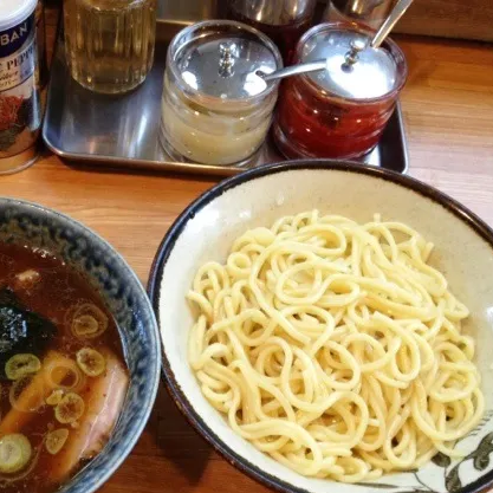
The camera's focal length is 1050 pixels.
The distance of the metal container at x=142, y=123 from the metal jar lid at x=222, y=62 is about 75 millimetres.
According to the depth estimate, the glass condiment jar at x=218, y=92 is 634 millimetres from the camera.
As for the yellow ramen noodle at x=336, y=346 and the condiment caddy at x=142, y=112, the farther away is the condiment caddy.
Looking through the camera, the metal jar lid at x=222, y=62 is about 643 millimetres away.
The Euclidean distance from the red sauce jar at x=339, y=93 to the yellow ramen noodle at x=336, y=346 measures 163 millimetres.
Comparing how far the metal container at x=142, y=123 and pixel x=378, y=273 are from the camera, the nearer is pixel x=378, y=273.
